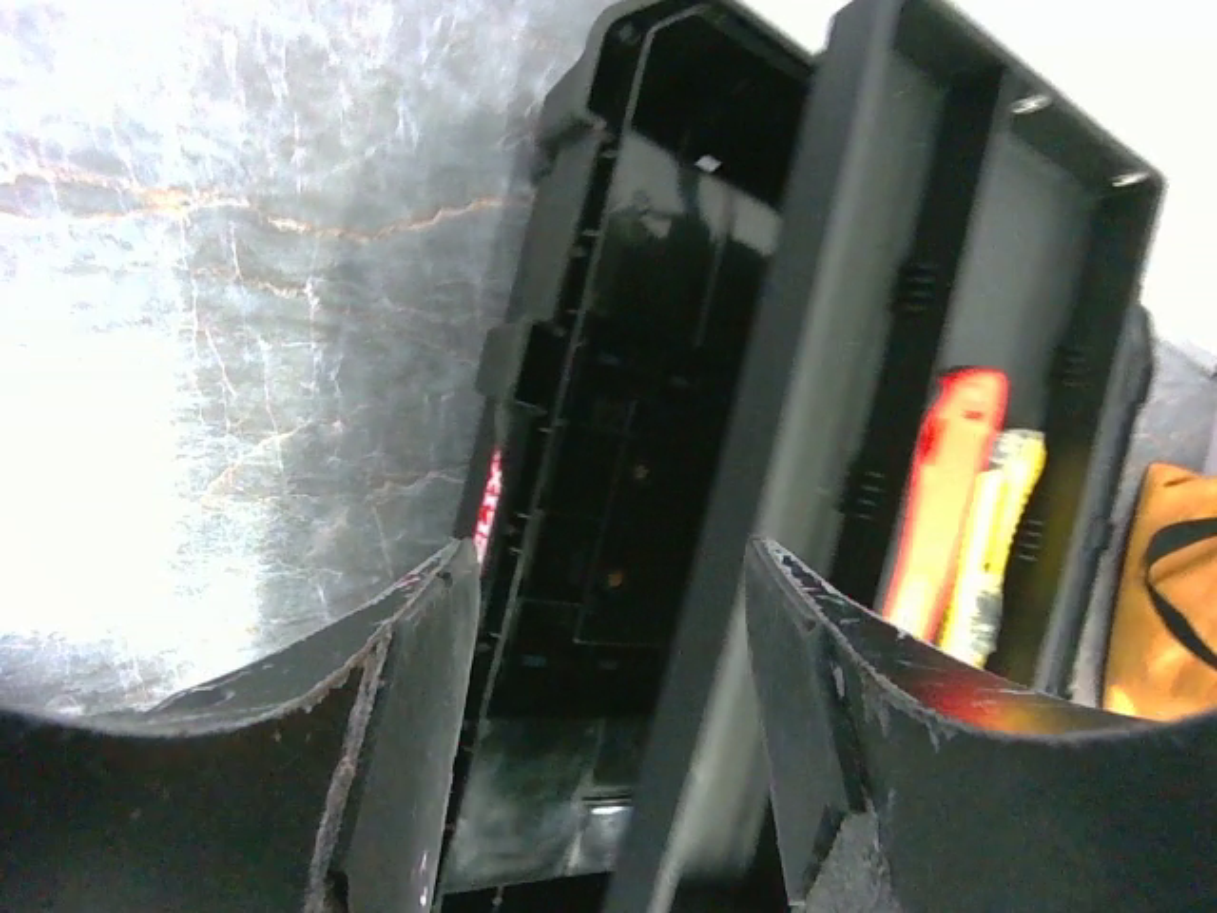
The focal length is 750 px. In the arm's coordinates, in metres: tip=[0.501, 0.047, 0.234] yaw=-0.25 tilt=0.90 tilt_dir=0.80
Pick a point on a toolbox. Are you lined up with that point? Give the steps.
Toolbox: at (780, 236)
Spot straight below the gripper: (357, 454)
Gap right in the picture ≈ 0.086 m
Gap up in the picture ≈ 0.077 m
Picture right, in the arm's axes = (cos(yaw), sin(yaw)) = (cos(-0.25), sin(-0.25)) = (0.969, -0.247)
Picture up, in the arm's axes = (-sin(yaw), cos(yaw)) = (0.247, 0.969)
Move = gap right × picture right + gap up × picture up = 0.086 × (0.969, -0.247) + 0.077 × (0.247, 0.969) = (0.102, 0.053) m
New position = tip + move = (0.501, 0.047) + (0.102, 0.053) = (0.603, 0.100) m
Length of the move = √(0.102² + 0.053²) = 0.115 m
Lined up (within 0.02 m)? 0.115 ≥ 0.02, so no
